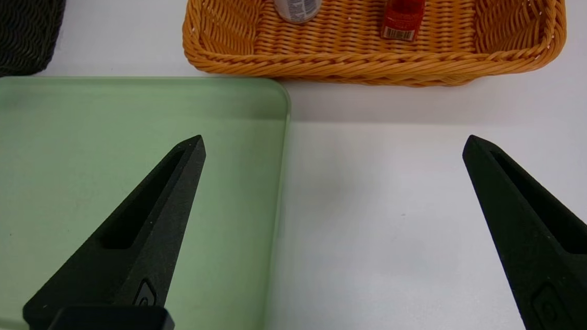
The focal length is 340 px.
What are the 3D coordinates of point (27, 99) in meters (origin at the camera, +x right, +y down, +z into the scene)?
(-0.320, -0.080, 0.411)

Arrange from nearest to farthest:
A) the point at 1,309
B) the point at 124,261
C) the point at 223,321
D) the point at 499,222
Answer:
the point at 124,261
the point at 499,222
the point at 223,321
the point at 1,309

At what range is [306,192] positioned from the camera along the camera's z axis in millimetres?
321

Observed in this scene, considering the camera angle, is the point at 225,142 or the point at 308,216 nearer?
the point at 308,216

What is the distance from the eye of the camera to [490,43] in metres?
0.297

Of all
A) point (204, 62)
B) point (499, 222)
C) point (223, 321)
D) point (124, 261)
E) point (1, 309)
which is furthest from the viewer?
point (1, 309)

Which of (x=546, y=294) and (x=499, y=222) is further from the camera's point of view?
(x=499, y=222)

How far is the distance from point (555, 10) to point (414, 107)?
0.128 meters

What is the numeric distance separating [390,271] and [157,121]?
0.282 meters

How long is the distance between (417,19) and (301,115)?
0.139 m

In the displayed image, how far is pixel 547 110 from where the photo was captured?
0.301 metres

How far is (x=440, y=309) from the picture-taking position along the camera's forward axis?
274mm

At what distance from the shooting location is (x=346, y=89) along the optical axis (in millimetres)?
342

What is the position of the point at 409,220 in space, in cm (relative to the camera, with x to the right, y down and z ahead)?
(10.4, 4.9, 29.7)

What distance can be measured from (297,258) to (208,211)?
0.098 metres

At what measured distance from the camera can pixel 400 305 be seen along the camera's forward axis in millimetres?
280

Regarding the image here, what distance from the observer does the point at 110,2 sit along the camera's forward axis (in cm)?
43.5

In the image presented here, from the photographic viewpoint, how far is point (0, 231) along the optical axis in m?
0.367

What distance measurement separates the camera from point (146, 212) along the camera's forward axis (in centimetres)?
8.7

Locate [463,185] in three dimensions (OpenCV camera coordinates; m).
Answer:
(0.152, 0.019, 0.297)

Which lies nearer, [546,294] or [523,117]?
[546,294]

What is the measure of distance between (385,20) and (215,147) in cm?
20.6

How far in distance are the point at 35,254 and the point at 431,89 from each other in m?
0.435
